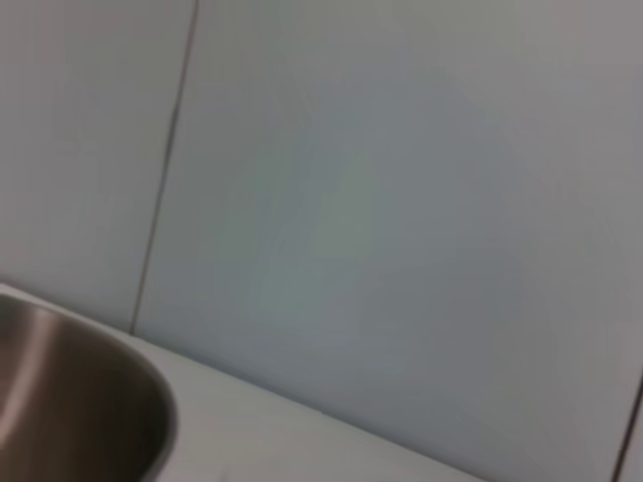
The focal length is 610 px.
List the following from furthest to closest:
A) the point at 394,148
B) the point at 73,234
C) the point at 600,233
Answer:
the point at 73,234 → the point at 394,148 → the point at 600,233

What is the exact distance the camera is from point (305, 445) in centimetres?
41.8

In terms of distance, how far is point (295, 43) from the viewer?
1.607ft

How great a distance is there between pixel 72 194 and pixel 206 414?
285mm

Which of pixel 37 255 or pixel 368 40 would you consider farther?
pixel 37 255

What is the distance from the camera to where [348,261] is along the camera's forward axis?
47.9cm

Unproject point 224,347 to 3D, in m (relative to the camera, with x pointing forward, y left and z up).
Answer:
(0.528, 0.090, -0.092)

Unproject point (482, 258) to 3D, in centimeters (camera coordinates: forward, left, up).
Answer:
(43.7, -11.1, -1.2)

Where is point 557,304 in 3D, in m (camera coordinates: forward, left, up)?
(0.418, -0.156, -0.043)

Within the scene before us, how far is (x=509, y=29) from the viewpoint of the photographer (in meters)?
0.42

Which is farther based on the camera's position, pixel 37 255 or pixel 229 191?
pixel 37 255

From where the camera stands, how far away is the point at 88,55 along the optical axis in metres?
0.57

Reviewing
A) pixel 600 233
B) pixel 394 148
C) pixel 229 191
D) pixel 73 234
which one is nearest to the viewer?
pixel 600 233

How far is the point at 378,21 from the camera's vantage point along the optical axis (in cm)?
46.2

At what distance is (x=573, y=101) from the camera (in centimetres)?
40.9

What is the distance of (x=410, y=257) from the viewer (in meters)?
0.46

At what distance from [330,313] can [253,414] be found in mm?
97

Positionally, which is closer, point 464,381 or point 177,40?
point 464,381

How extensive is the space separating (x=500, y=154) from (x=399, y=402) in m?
0.20

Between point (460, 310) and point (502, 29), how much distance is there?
0.20 meters

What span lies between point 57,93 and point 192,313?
0.837 ft

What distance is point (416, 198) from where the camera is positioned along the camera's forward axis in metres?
0.46

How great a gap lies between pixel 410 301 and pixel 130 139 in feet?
0.98
